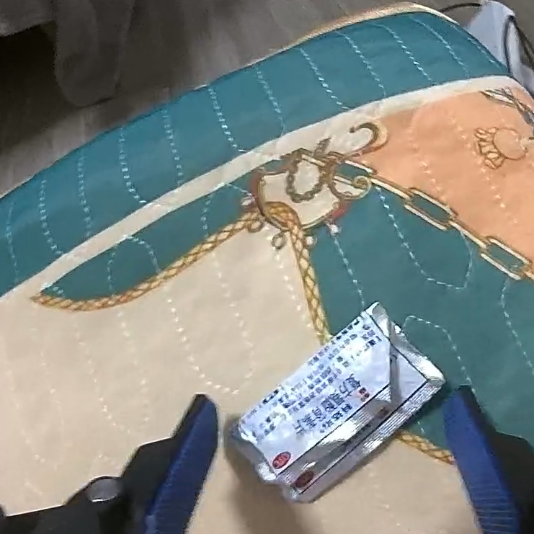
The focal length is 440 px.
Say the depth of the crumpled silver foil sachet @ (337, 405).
116 millimeters.
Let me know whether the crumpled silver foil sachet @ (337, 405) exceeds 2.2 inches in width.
No.
